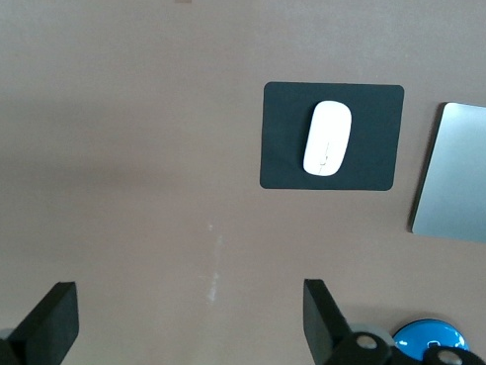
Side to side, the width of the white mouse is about 6.0 centimeters.
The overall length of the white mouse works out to 11.1 centimeters.
